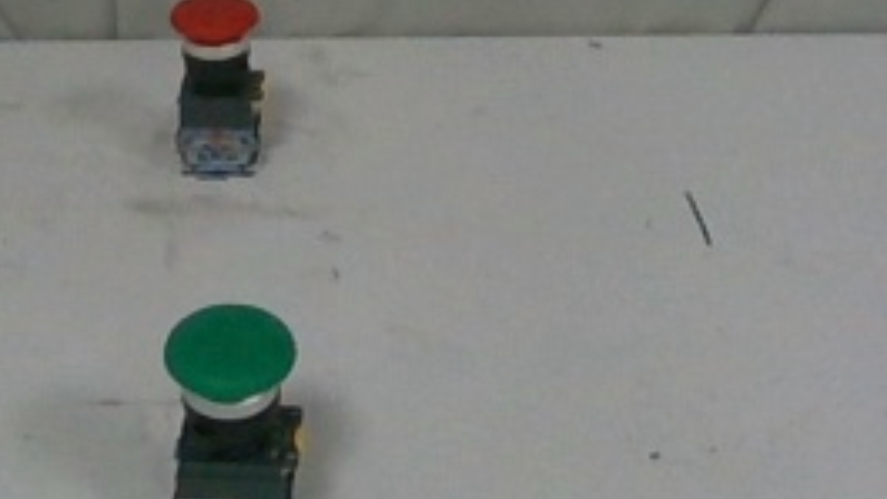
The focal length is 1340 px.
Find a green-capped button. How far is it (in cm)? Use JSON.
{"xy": [229, 349], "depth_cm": 38.7}
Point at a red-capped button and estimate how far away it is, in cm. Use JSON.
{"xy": [205, 21], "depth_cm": 57.2}
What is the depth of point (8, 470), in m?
0.452
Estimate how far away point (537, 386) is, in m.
0.483
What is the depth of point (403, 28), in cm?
70.4
